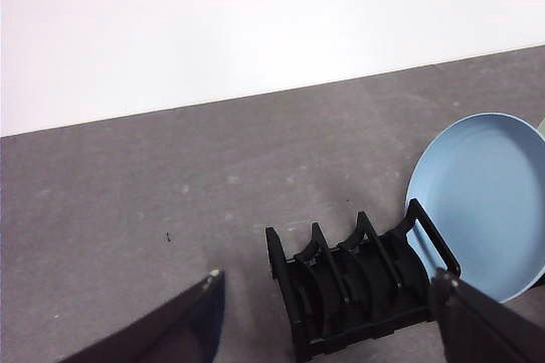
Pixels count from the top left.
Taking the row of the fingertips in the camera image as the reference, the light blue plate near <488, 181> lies above it.
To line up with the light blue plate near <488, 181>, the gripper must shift right.
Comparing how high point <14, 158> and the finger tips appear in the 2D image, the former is higher.
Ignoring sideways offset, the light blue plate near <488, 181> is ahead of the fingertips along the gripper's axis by 14.1 in.
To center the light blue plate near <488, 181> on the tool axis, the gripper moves 6.8 in to the right and 3.6 in down.
